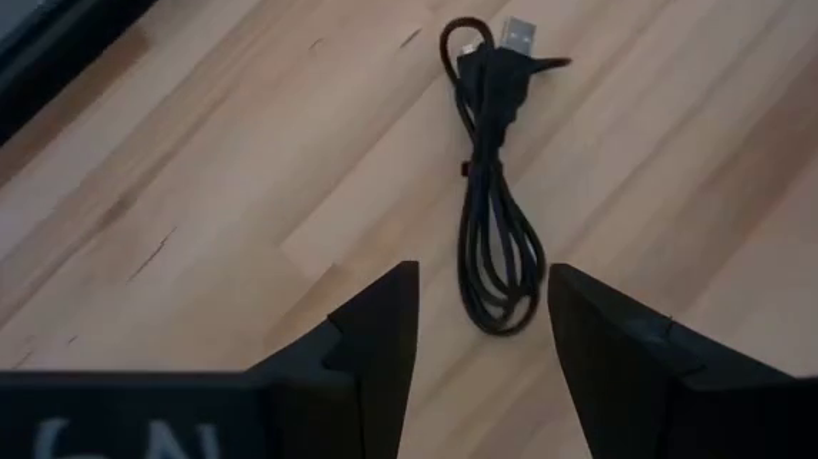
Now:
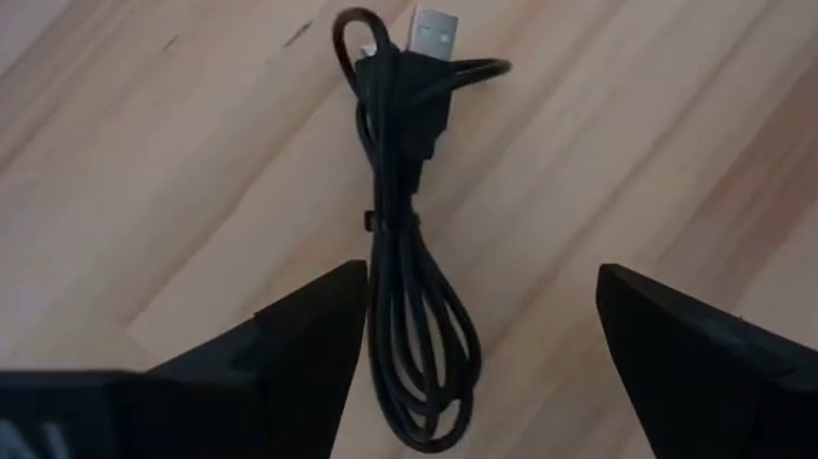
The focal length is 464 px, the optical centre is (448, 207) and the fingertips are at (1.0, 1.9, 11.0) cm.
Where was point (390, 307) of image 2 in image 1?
[477, 232]
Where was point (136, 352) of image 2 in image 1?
[286, 266]
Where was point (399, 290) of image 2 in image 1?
[485, 219]
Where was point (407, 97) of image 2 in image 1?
[501, 77]
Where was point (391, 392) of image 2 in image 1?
[476, 290]
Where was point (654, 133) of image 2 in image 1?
[674, 120]
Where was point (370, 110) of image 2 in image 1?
[475, 87]
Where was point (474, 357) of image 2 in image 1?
[540, 264]
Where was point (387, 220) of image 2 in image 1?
[482, 165]
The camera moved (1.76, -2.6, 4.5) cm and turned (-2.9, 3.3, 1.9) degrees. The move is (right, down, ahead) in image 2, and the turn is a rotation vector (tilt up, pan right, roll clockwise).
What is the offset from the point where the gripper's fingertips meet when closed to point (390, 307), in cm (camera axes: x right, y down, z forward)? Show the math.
Match in image 1: (477, 232)
Lens distortion: small
Corrected for the turn = (477, 232) rotated by (2.9, -3.3, -1.9) degrees = (451, 208)
Shift in y = 208 - 307 = -99 px
Pixels from centre = 208 - 207 = 1 px
Depth = (focal length * move down - pixels from centre * move ahead) / shift = (464 * (-2.6) - 1 * 4.5) / (-99) = (-1206.4 - 4.5) / (-99) = -1210.9 / (-99) = 12.2 cm
Right of the camera = (x - centre x) * depth / focal length = (390 - 448) * 12.2 / 464 = -1.5 cm
Down from the camera = (y - centre y) * depth / focal length = (307 - 207) * 12.2 / 464 = 2.6 cm
Offset = (right, down, depth) - fingertips = (-1.5, 2.6, 12.2) - (1.0, 1.9, 11.0) = (-2.5, 0.7, 1.2) cm
Would closing now pinch that exact spot? maybe
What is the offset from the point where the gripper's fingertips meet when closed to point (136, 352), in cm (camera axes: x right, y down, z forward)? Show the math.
Match in image 1: (286, 266)
Lens distortion: small
Corrected for the turn = (286, 266) rotated by (2.9, -3.3, -1.9) degrees = (258, 249)
Shift in x = 258 - 136 = 122 px
Pixels from centre = 258 - 448 = -190 px
Depth = (focal length * move right - pixels from centre * move ahead) / shift = (464 * 1.76 - (-190) * 4.5) / 122 = (816.64 - (-855)) / 122 = 1671.64 / 122 = 13.7 cm
Right of the camera ≈ -9.4 cm
Down from the camera ≈ 4.3 cm
Offset = (right, down, depth) - fingertips = (-9.4, 4.3, 13.7) - (1.0, 1.9, 11.0) = (-10.4, 2.4, 2.7) cm
Would closing now pinch that exact spot? no
